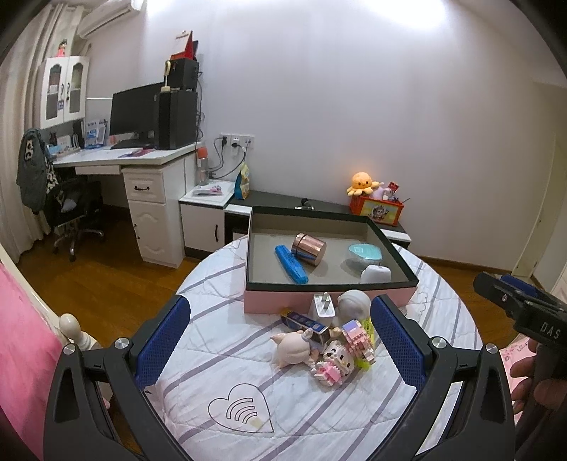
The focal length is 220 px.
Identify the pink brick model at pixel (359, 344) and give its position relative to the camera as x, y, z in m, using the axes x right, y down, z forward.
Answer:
0.089, 0.123, 0.207
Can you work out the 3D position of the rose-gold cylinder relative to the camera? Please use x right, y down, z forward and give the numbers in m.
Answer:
0.052, 0.027, 0.378
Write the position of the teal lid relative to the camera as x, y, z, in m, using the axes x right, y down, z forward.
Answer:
0.163, 0.033, 0.397
